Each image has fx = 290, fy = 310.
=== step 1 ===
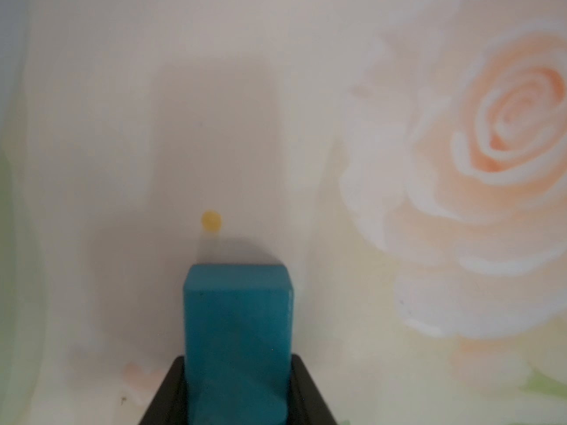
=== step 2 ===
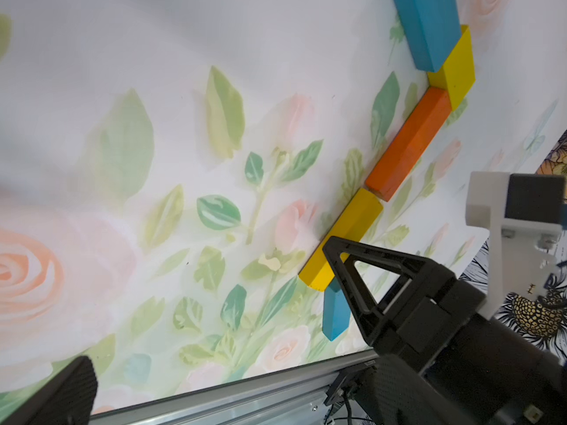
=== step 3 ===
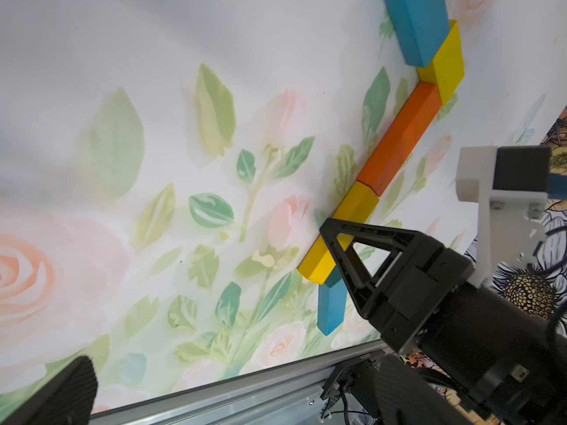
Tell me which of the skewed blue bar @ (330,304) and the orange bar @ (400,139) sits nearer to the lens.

the orange bar

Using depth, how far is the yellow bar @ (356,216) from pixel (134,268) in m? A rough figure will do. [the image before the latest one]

0.17 m

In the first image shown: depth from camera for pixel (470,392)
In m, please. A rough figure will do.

0.10 m

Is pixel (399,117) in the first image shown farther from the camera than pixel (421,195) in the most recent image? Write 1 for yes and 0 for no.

0

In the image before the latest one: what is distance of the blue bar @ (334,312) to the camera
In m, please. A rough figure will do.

0.31 m

